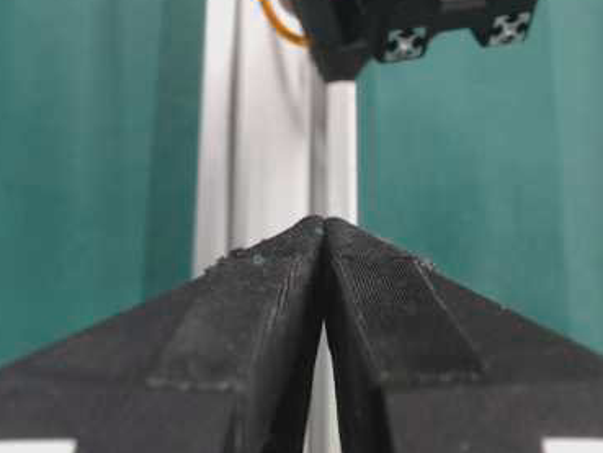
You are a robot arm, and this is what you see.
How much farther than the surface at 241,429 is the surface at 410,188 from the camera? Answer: 347 mm
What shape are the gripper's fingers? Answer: They are wedge-shaped, narrowing towards their tips.
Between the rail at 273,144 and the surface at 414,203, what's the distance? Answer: 60 mm
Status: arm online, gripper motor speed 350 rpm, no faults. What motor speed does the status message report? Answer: 350 rpm
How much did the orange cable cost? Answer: Can't tell from the photo.
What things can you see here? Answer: I can see two dark gripper fingers, a pale grooved metal strip, a green surface, a black object with screws, and a bit of orange cable.
